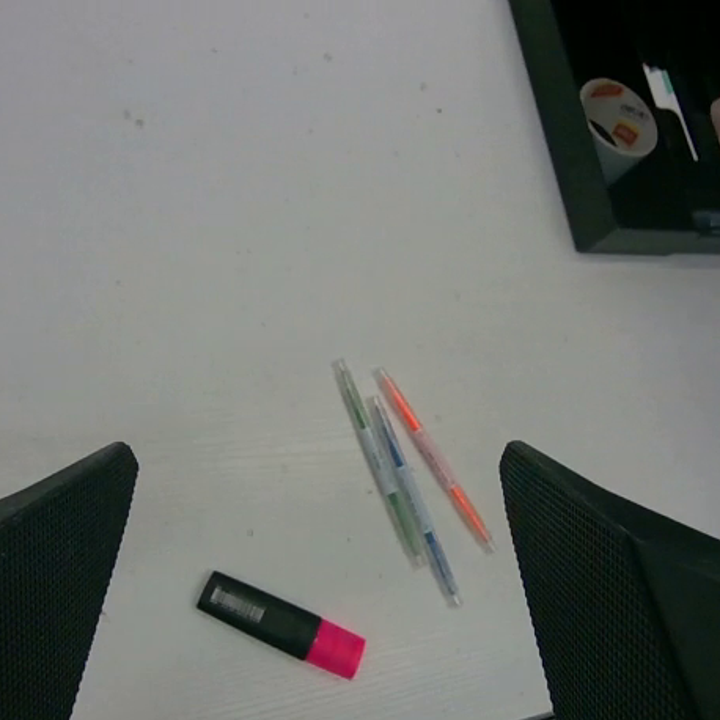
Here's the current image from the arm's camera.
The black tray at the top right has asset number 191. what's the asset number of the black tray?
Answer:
The black tray's asset number is 191.
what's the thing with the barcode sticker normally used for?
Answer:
It's a highlighter, used for marking text so it stands out.
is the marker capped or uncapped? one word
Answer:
Capped
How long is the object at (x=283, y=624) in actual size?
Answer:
Around 105 millimetres long.
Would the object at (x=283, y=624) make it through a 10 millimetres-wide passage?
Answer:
nope
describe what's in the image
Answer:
A black and pink highlighter and three thin clear sticks with green, blue and orange sections lie on a white surface between two dark gripper fingers, with a black tray holding a few items at the top right.
